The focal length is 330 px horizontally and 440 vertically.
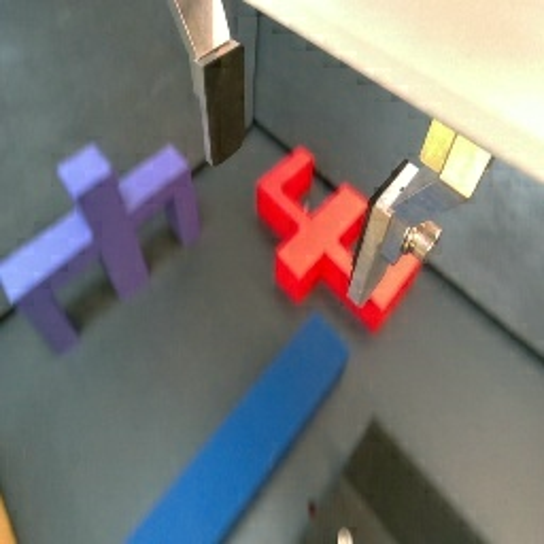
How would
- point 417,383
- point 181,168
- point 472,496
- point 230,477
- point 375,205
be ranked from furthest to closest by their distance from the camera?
point 181,168, point 417,383, point 472,496, point 230,477, point 375,205

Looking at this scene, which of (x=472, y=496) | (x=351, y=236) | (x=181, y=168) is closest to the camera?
(x=472, y=496)

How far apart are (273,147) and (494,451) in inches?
12.67

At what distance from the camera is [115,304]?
308mm

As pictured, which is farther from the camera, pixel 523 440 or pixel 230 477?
pixel 523 440

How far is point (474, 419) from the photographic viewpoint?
25.8 cm

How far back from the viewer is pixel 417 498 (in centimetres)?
20.7

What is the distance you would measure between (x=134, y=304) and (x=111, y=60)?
0.188 m

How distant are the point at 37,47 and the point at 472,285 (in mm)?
428

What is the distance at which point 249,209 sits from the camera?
36.6 centimetres

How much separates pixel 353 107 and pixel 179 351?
0.244m

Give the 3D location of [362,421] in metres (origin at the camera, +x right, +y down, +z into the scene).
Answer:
(0.075, 0.086, 0.258)

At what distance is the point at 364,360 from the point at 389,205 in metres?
0.193

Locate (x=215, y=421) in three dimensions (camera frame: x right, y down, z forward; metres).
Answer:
(-0.039, 0.086, 0.259)

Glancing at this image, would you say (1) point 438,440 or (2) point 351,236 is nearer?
(1) point 438,440

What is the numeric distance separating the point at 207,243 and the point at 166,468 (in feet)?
0.543

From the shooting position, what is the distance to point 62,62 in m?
0.310

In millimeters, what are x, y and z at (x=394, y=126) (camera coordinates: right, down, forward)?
(122, -105, 314)

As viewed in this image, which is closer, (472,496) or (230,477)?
(230,477)

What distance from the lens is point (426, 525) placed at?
204 millimetres

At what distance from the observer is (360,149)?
1.129 ft

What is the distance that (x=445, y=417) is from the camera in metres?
0.259

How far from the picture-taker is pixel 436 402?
0.869ft
